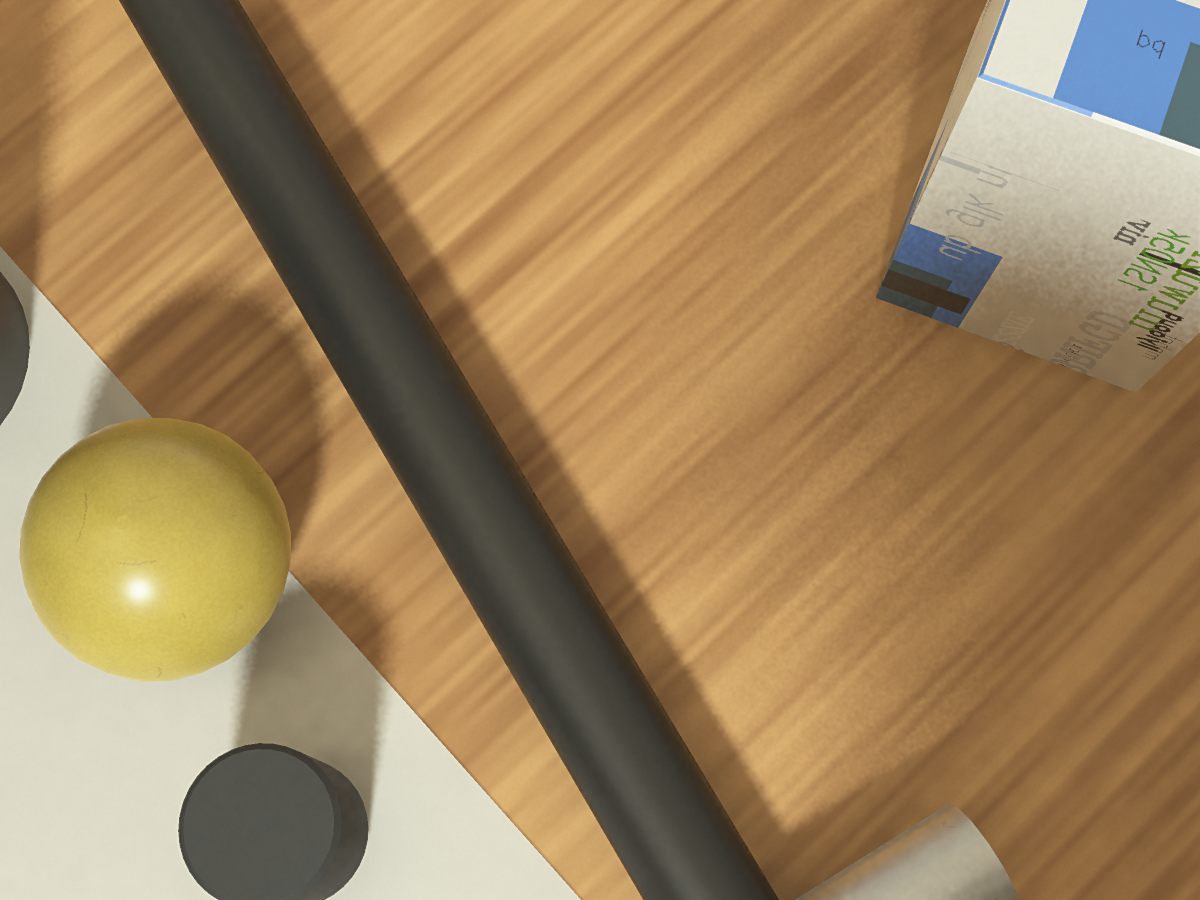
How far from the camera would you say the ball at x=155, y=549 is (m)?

0.355 m

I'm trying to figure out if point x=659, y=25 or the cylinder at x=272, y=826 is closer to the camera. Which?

the cylinder at x=272, y=826

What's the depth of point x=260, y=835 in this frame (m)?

0.352 m

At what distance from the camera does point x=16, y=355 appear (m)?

0.414 m

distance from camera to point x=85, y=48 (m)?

0.442 m

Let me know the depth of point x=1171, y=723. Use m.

0.402 m

